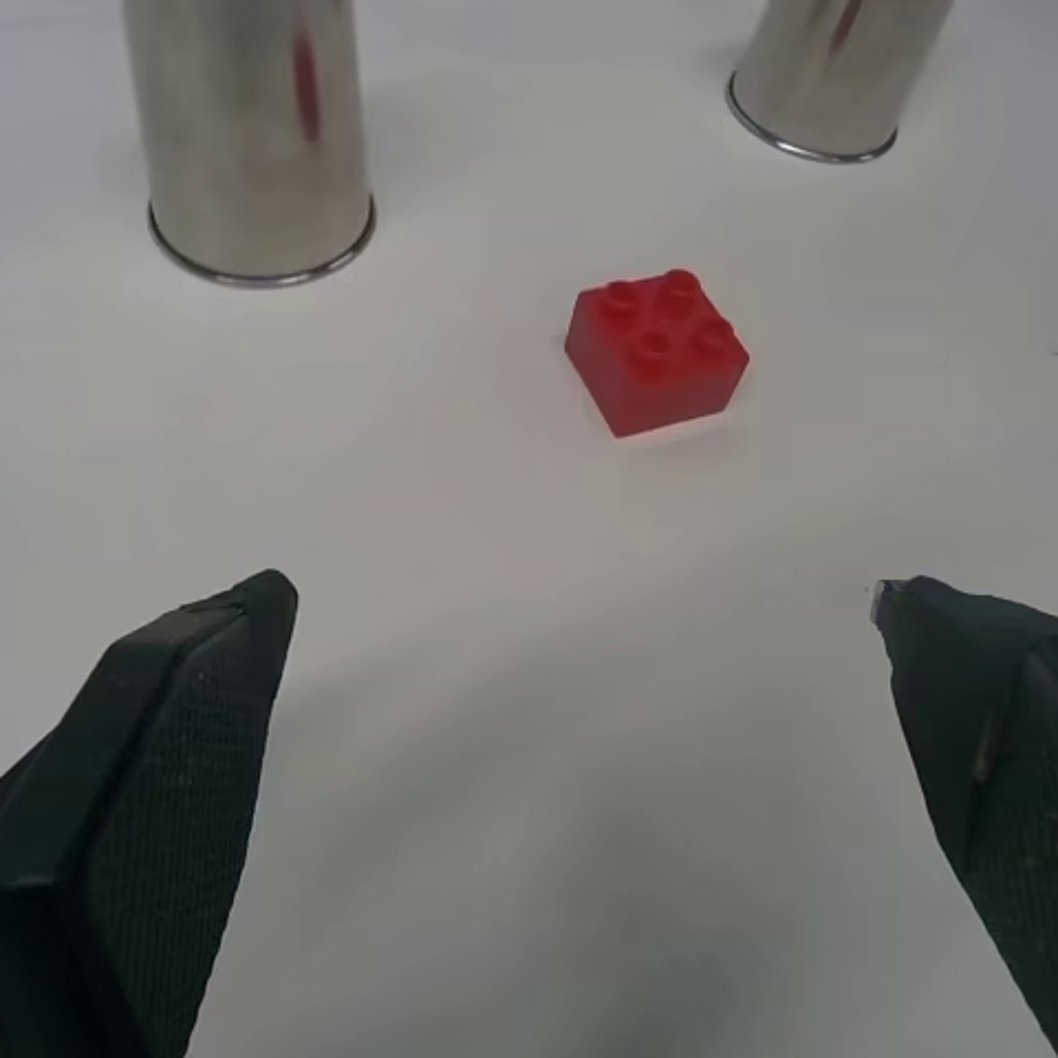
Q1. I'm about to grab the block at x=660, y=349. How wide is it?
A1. Something like 3.8cm.

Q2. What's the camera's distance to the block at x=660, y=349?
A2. Close to 20.1cm.

